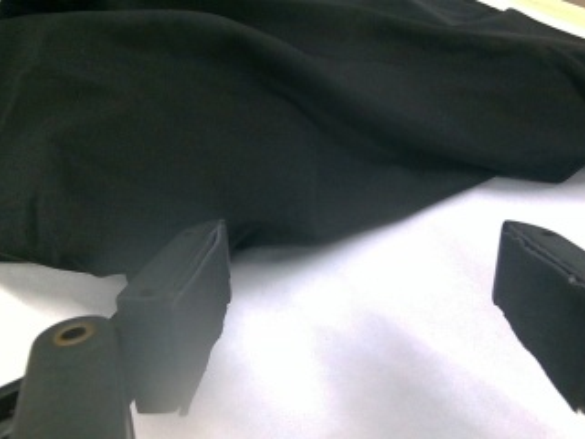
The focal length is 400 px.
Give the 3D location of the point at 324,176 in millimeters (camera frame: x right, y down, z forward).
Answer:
(13, -18, 162)

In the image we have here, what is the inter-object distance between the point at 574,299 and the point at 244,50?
15.5cm

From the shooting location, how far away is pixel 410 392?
121mm

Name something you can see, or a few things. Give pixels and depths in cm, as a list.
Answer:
- garment (258,110): 17.2 cm

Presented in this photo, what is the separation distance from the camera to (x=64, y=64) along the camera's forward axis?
179 mm

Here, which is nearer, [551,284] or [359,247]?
[551,284]

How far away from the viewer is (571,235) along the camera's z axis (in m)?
0.157

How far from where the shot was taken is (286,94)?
0.571 ft

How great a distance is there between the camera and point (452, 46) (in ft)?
0.628

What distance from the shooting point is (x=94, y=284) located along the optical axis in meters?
0.134

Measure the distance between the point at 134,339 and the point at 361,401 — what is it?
80mm

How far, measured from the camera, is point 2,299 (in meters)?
0.142

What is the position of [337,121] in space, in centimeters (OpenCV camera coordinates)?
(2.0, -4.3, 17.2)

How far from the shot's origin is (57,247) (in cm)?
12.8

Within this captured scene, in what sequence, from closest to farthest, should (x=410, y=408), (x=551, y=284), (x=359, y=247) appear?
(x=551, y=284) → (x=410, y=408) → (x=359, y=247)

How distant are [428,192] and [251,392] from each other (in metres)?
0.103

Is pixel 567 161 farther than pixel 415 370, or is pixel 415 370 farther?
pixel 567 161

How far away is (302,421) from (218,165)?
0.317ft
